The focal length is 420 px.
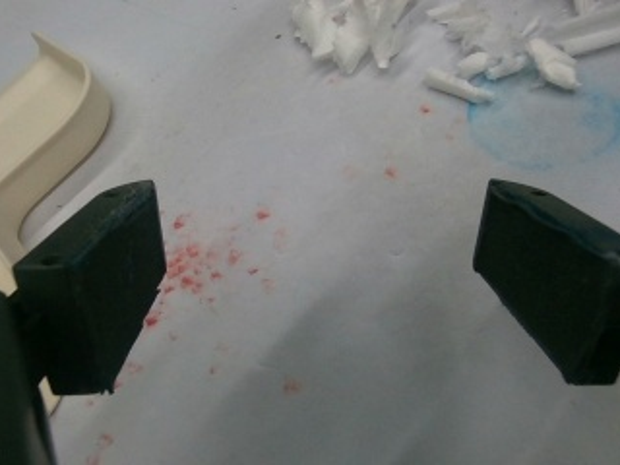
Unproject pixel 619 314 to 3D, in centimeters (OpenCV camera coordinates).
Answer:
(4.9, 1.3, 6.7)

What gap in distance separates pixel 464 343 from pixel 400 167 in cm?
6.0

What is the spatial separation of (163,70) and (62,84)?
56mm

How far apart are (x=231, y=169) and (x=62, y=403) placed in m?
0.095

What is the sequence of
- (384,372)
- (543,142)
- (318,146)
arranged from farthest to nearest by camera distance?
(318,146) → (543,142) → (384,372)

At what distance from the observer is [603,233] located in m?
0.072

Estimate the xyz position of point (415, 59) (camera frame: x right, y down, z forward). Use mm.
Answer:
(41, -67, 163)

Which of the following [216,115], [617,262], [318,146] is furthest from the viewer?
[216,115]

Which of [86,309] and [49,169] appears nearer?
[86,309]

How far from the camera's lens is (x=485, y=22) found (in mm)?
162

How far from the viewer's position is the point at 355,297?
0.400 ft

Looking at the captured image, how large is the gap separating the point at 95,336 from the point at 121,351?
0.011 metres

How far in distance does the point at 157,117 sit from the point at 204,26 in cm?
6.2

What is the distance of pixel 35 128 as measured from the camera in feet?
0.656

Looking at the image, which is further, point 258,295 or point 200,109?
point 200,109

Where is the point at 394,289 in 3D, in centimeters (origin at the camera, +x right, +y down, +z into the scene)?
(2.4, 1.6, 12.0)

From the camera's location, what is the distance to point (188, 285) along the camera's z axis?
13.7cm

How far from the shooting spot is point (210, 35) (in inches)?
8.08

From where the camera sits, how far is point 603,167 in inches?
4.86

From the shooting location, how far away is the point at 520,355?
10.5 cm

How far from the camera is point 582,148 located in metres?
0.128

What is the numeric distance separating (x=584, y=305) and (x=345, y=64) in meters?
0.130

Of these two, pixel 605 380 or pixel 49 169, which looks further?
pixel 49 169
